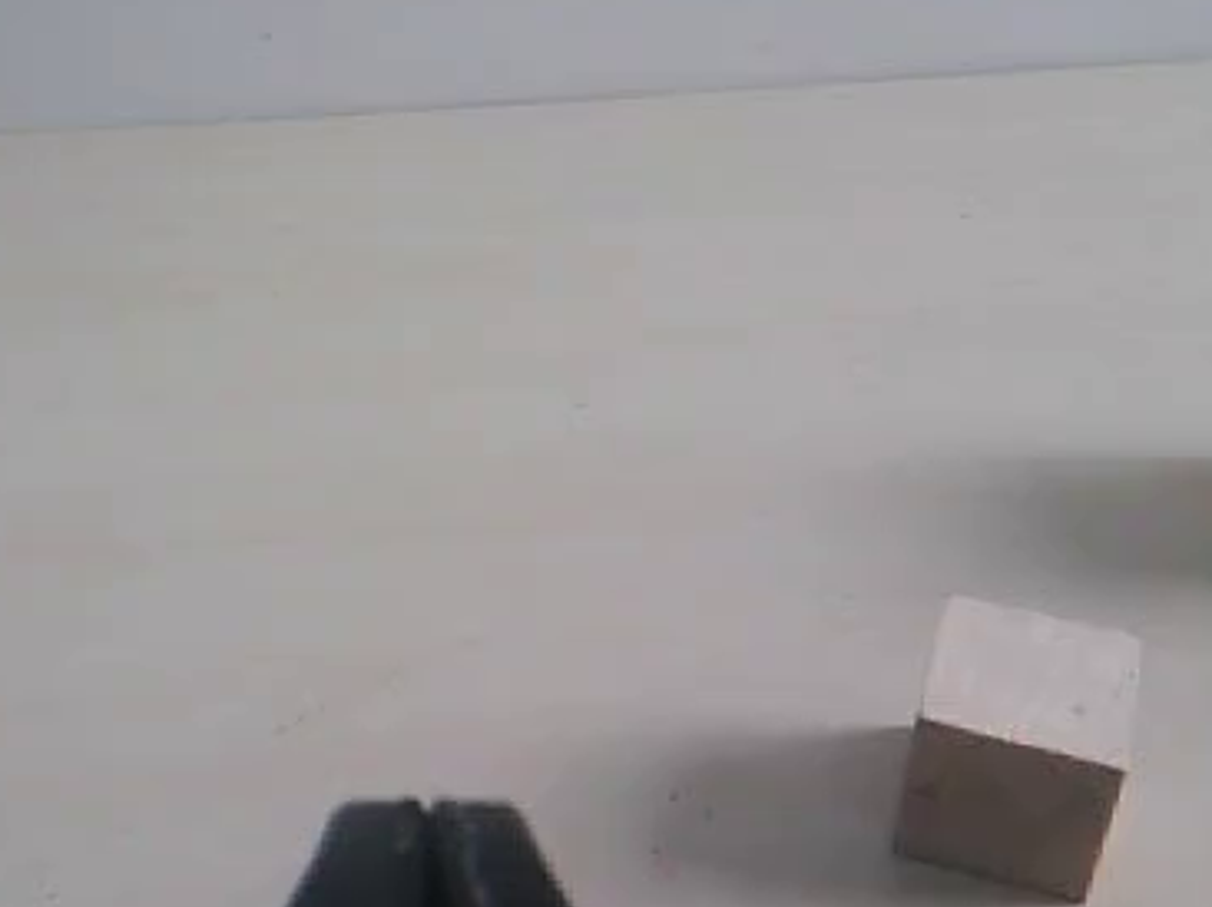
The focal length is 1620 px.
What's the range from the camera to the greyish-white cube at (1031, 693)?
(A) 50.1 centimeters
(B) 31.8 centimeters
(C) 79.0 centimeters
B
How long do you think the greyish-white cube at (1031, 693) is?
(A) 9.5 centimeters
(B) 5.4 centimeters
B
